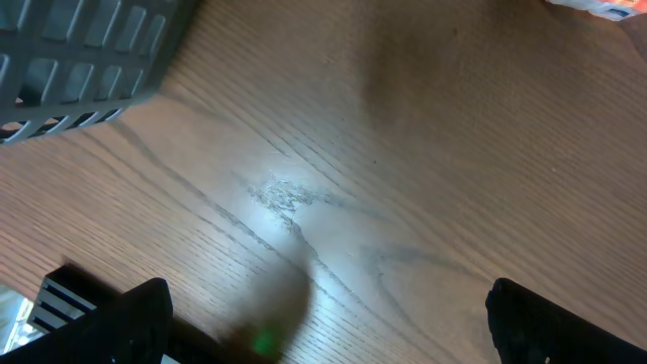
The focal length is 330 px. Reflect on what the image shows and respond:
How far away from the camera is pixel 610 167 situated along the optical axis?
0.236m

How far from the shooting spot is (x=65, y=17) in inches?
5.38

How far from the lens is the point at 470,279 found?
0.266 metres

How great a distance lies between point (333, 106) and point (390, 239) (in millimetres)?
115

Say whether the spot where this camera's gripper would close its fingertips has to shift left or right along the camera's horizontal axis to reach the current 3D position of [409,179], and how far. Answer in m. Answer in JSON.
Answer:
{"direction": "right", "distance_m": 0.066}

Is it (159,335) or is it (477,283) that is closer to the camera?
(159,335)

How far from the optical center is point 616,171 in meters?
0.236

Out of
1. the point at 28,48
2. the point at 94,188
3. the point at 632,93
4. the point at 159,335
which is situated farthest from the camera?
the point at 94,188

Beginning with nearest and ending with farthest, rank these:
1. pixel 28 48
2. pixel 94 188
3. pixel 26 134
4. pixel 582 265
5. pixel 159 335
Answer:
pixel 159 335, pixel 28 48, pixel 26 134, pixel 582 265, pixel 94 188

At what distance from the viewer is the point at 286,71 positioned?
24.7 centimetres

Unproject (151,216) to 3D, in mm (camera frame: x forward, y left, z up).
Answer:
(286, 153, -30)

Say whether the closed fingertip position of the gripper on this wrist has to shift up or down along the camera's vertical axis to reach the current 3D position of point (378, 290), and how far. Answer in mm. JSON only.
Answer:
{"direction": "down", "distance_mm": 57}

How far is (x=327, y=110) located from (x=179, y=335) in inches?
9.85

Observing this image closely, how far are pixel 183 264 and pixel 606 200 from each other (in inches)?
13.59

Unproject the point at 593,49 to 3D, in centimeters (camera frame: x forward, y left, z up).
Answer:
(22.1, -18.2, 9.1)

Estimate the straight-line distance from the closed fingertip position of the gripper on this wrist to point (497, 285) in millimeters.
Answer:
50

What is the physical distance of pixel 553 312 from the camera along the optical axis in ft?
0.231

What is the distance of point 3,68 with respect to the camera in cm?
12.6

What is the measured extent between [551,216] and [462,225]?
66 millimetres

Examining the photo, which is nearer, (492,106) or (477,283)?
(492,106)

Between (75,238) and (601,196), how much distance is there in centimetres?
44.2

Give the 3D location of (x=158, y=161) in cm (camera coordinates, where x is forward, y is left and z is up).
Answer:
(27.4, 14.1, 1.8)

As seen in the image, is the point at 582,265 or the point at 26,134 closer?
the point at 26,134

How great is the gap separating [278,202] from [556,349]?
221mm

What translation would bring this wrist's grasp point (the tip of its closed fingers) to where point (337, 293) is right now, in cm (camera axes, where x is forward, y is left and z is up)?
(18.7, -1.1, -6.2)

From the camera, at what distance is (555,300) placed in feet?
0.860

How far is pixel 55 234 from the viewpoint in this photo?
0.989 ft
